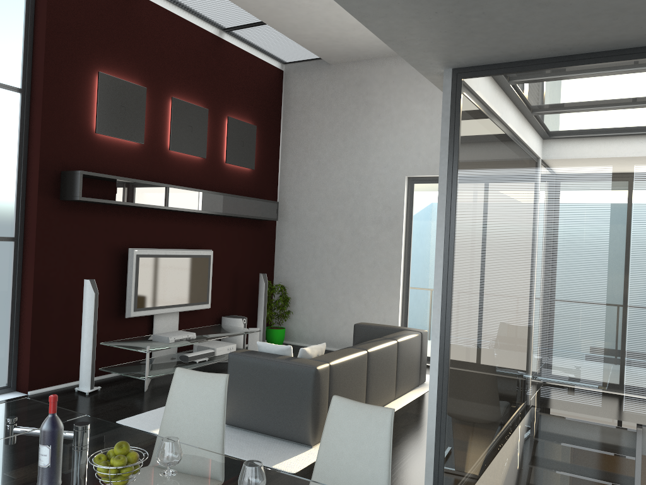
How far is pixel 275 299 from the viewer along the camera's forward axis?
30.5 feet

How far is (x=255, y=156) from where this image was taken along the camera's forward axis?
8.76 metres

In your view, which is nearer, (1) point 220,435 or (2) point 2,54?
(1) point 220,435

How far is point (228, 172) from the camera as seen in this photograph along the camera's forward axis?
26.9 feet

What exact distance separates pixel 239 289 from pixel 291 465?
4603 mm

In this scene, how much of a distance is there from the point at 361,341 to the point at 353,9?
510 cm

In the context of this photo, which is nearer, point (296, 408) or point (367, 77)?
point (296, 408)

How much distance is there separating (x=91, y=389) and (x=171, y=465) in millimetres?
4151

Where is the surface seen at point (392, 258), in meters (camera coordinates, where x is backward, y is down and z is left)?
(-8.29, 0.24, -1.02)

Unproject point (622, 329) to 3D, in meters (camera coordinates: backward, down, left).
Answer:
(-2.78, 0.43, -1.49)

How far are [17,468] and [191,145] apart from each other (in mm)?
5737

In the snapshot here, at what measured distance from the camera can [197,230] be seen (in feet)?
25.1

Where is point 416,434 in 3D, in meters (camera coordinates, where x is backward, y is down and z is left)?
(-4.98, 1.71, -0.83)

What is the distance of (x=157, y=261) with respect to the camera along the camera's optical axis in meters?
6.79

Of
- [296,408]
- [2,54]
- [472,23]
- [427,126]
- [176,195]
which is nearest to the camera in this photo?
[472,23]

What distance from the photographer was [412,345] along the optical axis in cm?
635

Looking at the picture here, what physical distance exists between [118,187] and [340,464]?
4644mm

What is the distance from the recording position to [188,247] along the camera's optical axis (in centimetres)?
754

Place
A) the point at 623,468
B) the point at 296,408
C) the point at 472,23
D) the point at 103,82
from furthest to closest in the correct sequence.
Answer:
1. the point at 103,82
2. the point at 296,408
3. the point at 623,468
4. the point at 472,23

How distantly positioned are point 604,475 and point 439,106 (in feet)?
19.8

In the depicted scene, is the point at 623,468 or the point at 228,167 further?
the point at 228,167

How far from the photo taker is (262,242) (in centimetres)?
899

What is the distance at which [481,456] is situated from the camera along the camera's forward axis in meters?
3.11
